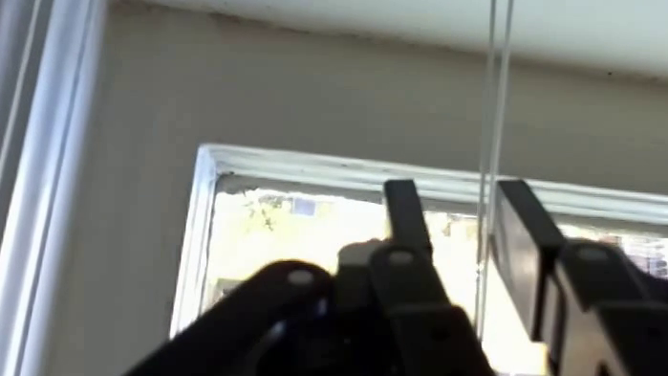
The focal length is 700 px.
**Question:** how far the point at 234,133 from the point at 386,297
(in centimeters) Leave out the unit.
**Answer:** 14.6

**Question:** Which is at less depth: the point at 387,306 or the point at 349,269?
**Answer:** point at 387,306

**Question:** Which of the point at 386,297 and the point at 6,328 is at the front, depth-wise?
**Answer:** point at 386,297

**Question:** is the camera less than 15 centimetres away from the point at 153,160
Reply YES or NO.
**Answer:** NO

